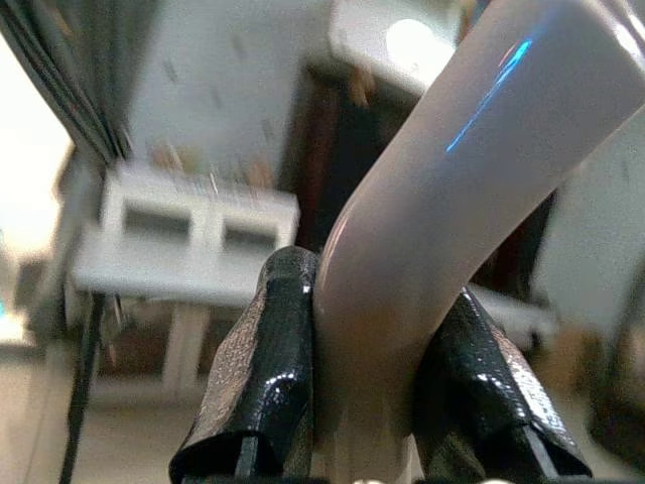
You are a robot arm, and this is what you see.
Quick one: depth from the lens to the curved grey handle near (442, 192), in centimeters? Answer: Approx. 5.7 cm.
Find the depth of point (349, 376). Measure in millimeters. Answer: Approx. 67 mm.
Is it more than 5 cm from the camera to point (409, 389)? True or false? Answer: True.
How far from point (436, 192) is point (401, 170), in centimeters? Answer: Approx. 0.6 cm.
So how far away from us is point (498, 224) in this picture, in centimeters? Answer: Approx. 6.0 cm.
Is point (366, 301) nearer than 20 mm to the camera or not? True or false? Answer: False.
